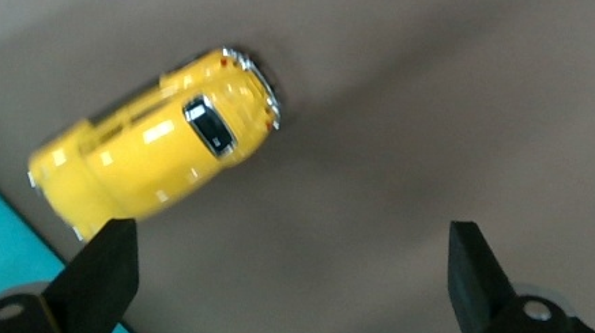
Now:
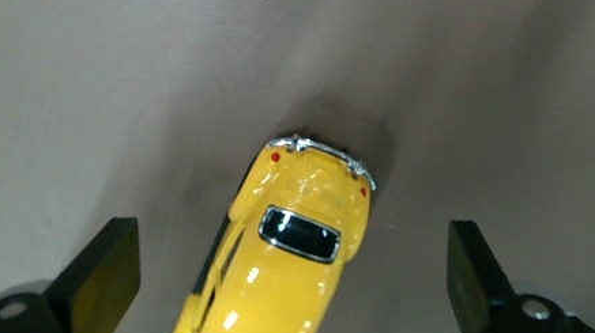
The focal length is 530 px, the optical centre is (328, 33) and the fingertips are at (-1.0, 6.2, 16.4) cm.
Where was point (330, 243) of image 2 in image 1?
[224, 143]
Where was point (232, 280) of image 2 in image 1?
[140, 130]
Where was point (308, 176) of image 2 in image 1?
[238, 90]
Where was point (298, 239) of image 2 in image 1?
[208, 127]
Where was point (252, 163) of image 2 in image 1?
[201, 56]
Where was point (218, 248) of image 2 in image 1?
[137, 101]
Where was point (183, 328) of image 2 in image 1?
[66, 142]
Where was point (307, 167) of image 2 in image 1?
[241, 84]
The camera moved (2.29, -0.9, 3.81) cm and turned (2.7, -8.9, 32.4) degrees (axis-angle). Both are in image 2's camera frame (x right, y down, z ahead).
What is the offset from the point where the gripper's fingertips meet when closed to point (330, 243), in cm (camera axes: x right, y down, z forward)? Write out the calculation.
Match in image 1: (224, 143)
Lens distortion: small
Corrected for the turn = (224, 143) rotated by (-2.7, 8.9, -32.4) degrees = (384, 183)
Parallax in y = 183 - 243 = -60 px
Pixels from centre = 183 - 33 = 150 px
Depth = (focal length * move down - pixels from centre * move ahead) / parallax = (530 * (-0.9) - 150 * 3.81) / (-60) = (-477 - 571.5) / (-60) = -1048.5 / (-60) = 17.5 cm
Right of the camera = (x - centre x) * depth / focal length = (330 - 328) * 17.5 / 530 = 0.1 cm
Down from the camera = (y - centre y) * depth / focal length = (243 - 33) * 17.5 / 530 = 6.9 cm
Offset = (right, down, depth) - fingertips = (0.1, 6.9, 17.5) - (-1.0, 6.2, 16.4) = (1.1, 0.7, 1.1) cm
Between the fingers? maybe
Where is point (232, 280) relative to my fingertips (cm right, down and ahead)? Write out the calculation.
Match in image 1: (140, 130)
Lens distortion: small
Corrected for the turn = (140, 130) rotated by (-2.7, 8.9, -32.4) degrees = (308, 213)
Parallax in x = 308 - 232 = 76 px
Pixels from centre = 308 - 328 = -20 px
Depth = (focal length * move right - pixels from centre * move ahead) / parallax = (530 * 2.29 - (-20) * 3.81) / 76 = (1213.7 - (-76.2)) / 76 = 1289.9 / 76 = 17.0 cm
Right of the camera = (x - centre x) * depth / focal length = (232 - 328) * 17.0 / 530 = -3.1 cm
Down from the camera = (y - centre y) * depth / focal length = (280 - 33) * 17.0 / 530 = 7.9 cm
Offset = (right, down, depth) - fingertips = (-3.1, 7.9, 17.0) - (-1.0, 6.2, 16.4) = (-2.1, 1.7, 0.6) cm
Between the fingers? no
